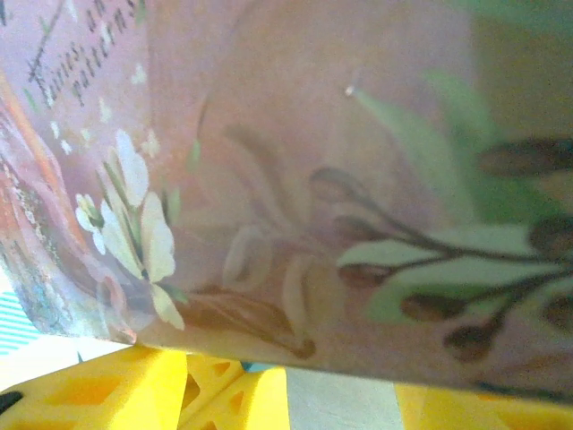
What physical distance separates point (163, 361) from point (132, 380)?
0.40 inches

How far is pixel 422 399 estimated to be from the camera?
0.071m

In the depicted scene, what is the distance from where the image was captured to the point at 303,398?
0.644ft

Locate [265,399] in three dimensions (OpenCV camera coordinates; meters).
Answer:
(-0.006, 0.062, 0.119)

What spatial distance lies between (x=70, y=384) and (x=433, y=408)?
0.069 meters

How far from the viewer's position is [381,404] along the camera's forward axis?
161 millimetres

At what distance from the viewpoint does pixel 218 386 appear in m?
0.121

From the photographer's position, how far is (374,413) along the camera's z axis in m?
0.165

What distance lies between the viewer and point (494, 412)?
0.185 feet

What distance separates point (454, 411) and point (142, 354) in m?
0.063

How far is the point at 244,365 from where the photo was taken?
12.1 cm

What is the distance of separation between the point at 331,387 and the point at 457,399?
13.1cm

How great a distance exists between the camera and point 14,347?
0.515 metres

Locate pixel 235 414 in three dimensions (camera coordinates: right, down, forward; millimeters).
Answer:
(-15, 64, 113)

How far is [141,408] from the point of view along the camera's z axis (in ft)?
0.212

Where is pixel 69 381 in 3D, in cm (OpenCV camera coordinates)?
(-4.1, 3.2, 6.7)
